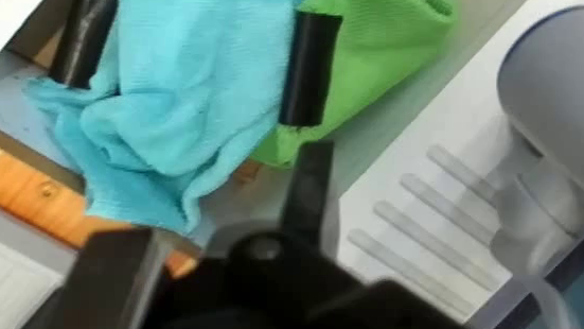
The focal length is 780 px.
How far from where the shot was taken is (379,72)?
34.4 cm

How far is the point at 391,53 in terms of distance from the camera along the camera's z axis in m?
0.34

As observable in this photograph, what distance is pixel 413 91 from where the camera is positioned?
35.5 cm

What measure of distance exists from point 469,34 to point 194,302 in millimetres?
260

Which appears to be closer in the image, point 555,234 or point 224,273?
point 224,273

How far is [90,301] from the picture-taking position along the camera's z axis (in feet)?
0.35

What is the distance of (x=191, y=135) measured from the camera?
1.169ft

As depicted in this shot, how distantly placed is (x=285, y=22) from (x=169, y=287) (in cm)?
22.7

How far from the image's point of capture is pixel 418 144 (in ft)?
1.15

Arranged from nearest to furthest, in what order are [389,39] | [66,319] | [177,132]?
1. [66,319]
2. [389,39]
3. [177,132]

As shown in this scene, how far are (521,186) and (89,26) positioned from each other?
0.21 meters

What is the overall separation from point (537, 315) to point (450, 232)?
2.18 inches

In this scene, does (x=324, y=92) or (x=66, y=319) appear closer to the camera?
(x=66, y=319)

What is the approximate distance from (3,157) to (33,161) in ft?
0.04

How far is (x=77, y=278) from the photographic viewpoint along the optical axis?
11.3 cm

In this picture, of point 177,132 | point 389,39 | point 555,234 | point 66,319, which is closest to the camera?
point 66,319

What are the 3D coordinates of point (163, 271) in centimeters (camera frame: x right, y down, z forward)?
(-1.7, 1.5, 11.6)

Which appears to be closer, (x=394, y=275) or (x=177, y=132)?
(x=177, y=132)

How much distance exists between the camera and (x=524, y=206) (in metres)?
0.31

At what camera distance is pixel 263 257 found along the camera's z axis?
11.5cm

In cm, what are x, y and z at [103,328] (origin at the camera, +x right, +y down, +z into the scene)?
(-2.2, 2.0, 10.2)

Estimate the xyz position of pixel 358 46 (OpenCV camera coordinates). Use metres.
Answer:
(0.029, -0.052, 0.338)

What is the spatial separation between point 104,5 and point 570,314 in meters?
0.25
